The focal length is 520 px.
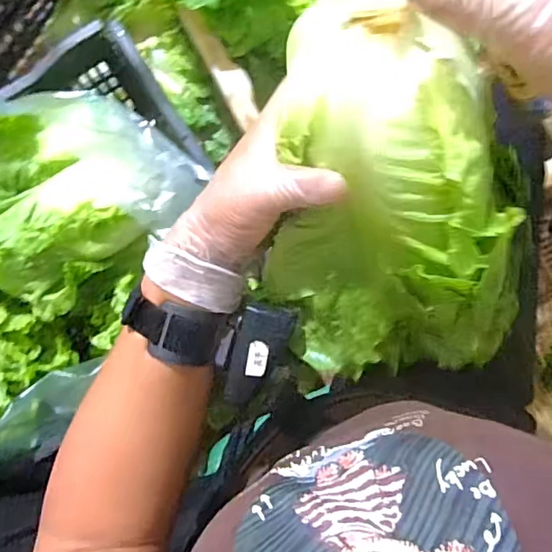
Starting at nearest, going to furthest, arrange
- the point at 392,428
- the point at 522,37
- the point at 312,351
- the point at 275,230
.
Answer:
1. the point at 522,37
2. the point at 392,428
3. the point at 275,230
4. the point at 312,351

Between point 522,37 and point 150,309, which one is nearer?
point 522,37

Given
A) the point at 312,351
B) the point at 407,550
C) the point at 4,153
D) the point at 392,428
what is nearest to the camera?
the point at 407,550

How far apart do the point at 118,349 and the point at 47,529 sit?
0.115 meters

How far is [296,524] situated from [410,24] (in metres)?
0.244

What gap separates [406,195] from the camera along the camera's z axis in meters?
0.256

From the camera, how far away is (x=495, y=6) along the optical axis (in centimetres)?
19.9

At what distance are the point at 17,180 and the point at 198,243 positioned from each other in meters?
0.400

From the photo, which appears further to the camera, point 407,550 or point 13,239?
point 13,239

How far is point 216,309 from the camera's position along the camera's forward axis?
31.8 centimetres

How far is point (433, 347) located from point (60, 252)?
0.423 meters

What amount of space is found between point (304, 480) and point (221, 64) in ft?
1.476

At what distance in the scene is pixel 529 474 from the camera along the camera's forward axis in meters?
0.231

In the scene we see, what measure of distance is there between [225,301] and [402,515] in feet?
0.511

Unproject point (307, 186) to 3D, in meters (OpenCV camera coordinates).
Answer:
(0.016, -0.046, 0.264)

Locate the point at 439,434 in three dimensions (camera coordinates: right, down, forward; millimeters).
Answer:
(84, 81, 264)

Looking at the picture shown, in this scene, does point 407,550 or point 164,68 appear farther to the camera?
point 164,68

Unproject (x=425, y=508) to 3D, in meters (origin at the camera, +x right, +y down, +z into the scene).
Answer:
(0.070, 0.109, 0.242)

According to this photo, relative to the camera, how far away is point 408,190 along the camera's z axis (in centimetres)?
25.5

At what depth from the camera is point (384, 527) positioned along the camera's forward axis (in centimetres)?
24.7

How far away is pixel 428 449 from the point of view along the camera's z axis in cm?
25.6

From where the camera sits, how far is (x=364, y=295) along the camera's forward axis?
0.303 metres

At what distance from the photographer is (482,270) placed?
0.838ft
